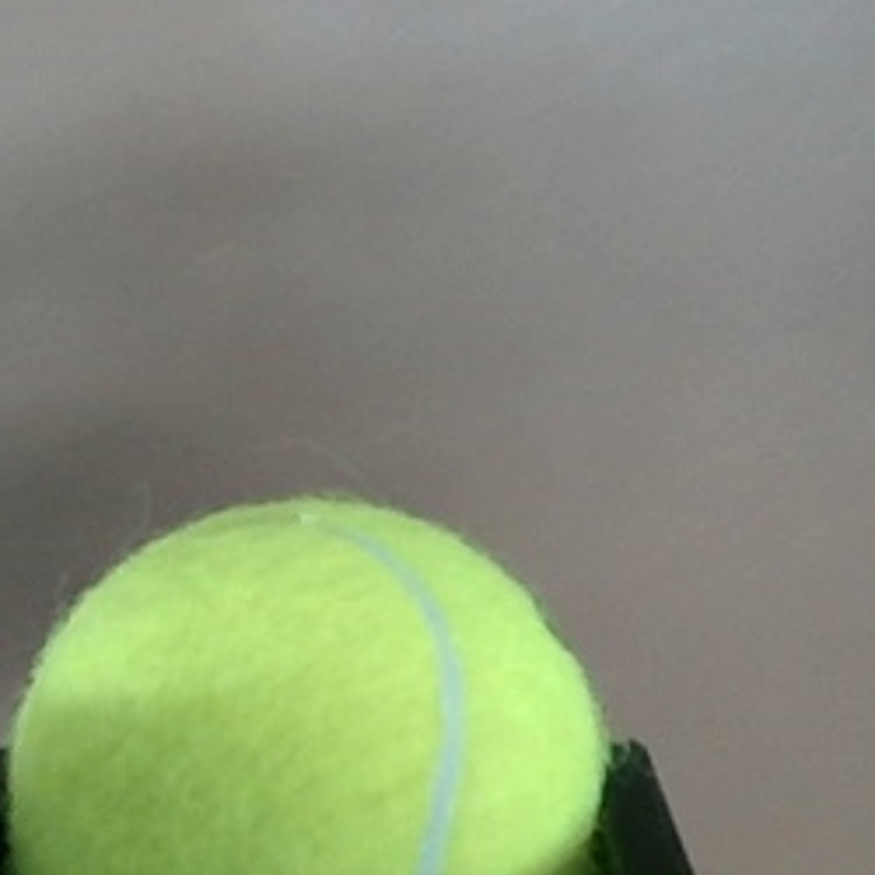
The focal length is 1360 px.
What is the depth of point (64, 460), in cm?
37.5
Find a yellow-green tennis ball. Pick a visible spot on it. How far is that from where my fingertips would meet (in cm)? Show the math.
Where the fingertips would meet: pixel (310, 799), depth: about 16.4 cm
Yellow-green tennis ball: pixel (309, 747), depth: about 12.7 cm
Ahead = object depth - fingertip depth = 12.7 - 16.4 = -3.7 cm
Right of the fingertips: about 0.2 cm
Down from the fingertips: about -1.8 cm
Distance = sqrt(ahead^2 + right^2 + down^2) = sqrt((-3.7)^2 + 0.2^2 + (-1.8)^2) = 4.1 cm
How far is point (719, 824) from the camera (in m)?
0.393
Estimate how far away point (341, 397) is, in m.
0.370
